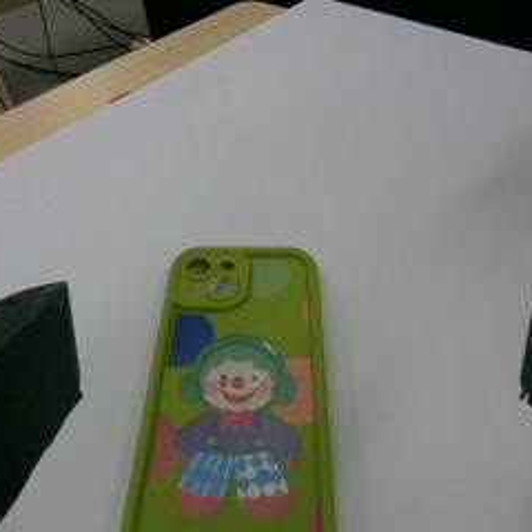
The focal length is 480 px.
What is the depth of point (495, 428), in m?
0.203
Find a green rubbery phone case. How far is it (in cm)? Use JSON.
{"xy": [231, 475], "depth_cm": 18.1}
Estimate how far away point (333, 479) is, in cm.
19.0
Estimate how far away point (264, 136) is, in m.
0.352
